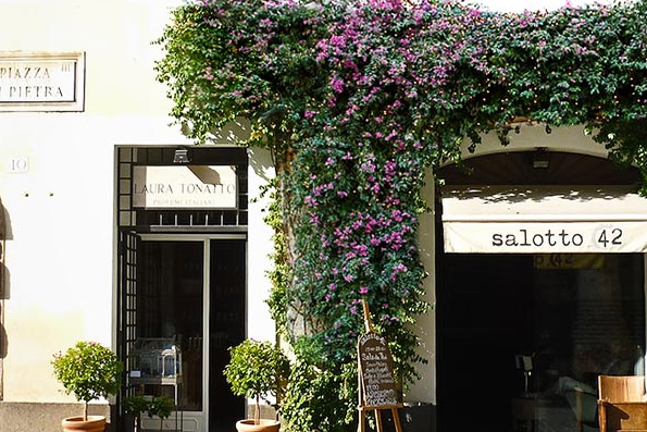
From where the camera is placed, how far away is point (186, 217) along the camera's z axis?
39.1ft

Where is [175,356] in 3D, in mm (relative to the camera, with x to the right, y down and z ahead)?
(-1601, 1520, 12003)

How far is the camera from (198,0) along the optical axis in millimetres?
11090

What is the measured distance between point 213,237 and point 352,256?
6.52 ft

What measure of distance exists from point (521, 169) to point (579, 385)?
243cm

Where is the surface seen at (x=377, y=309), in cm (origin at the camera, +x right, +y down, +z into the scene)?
(53, 92, 1081)

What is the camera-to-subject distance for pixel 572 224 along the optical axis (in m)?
10.6

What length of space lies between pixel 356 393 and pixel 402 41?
11.3 feet

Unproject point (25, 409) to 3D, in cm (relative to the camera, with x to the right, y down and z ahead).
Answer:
(-304, 198, 1134)

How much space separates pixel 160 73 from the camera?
11530 millimetres

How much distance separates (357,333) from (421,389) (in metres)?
1.10

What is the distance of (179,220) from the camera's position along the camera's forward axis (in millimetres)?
11936

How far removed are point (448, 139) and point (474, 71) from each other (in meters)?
0.72

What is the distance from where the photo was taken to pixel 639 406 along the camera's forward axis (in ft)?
35.8

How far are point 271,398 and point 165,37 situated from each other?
12.6ft

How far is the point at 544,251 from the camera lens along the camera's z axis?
10.6 metres

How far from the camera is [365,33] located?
1083 cm

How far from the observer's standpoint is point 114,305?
455 inches
